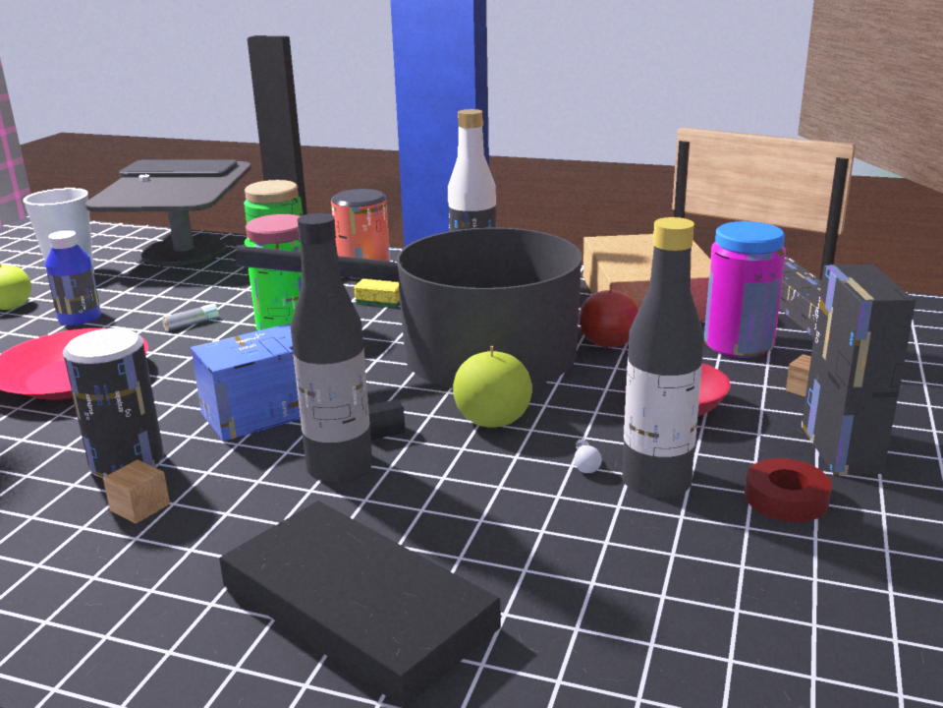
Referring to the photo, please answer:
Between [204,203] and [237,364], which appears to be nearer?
[237,364]

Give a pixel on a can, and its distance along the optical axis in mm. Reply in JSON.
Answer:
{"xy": [113, 399], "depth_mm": 813}

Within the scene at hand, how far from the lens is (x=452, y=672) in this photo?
0.62 m

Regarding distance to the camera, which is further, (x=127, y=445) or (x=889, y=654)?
(x=127, y=445)

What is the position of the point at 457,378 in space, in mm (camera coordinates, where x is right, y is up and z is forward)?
(-14, -23, 903)

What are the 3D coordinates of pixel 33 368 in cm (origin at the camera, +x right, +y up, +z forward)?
(-48.4, -1.6, 105.1)

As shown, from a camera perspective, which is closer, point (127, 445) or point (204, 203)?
point (127, 445)

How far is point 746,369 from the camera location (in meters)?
1.02

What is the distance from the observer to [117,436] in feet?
2.71

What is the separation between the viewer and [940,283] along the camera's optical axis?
12.064 feet

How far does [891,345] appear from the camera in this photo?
30.50 inches

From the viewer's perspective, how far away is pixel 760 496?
77.3 cm

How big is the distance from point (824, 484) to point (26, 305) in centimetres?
100.1

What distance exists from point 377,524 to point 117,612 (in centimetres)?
20.6

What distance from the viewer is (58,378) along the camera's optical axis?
103.2 cm

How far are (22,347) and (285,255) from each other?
334 millimetres

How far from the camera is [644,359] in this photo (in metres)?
0.76

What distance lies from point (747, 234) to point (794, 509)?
35.2 cm
